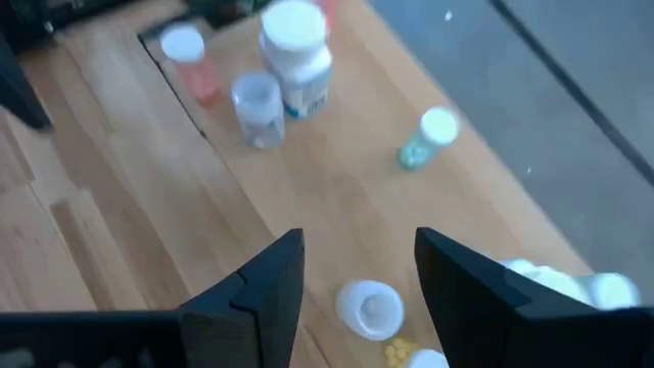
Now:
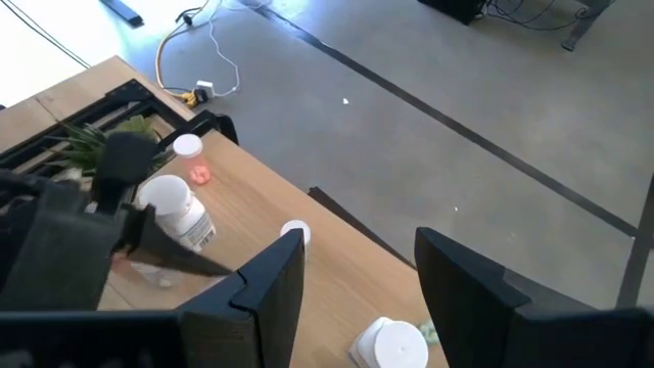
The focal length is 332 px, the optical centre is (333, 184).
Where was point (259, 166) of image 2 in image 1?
[389, 37]
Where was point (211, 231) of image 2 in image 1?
[322, 96]
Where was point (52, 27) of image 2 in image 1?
out of view
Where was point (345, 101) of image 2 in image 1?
[448, 16]
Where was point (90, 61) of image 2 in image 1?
out of view
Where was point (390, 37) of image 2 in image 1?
out of view
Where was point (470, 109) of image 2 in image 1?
[590, 65]
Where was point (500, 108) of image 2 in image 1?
[628, 73]
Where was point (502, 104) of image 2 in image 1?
[633, 69]
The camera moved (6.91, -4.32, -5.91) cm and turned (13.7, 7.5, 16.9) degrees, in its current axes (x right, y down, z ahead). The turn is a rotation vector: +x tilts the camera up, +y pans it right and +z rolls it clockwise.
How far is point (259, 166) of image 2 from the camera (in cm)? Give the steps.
In image 1: (389, 37)
Lens distortion: small
Without the rotation = (389, 37) rotated by (-13.7, -7.5, -16.9) degrees = (313, 121)
Shift in x = 313 - 259 = 54 px
Pixels from centre = 313 - 333 = -20 px
Depth = (focal length * move right - pixels from centre * move ahead) / shift = (332 * 6.91 - (-20) * (-5.91)) / 54 = (2294.12 - 118.2) / 54 = 2175.92 / 54 = 40.3 cm
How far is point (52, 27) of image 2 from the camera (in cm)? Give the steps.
In image 1: out of view, so can't triangulate
Depth ~ 192.0 cm
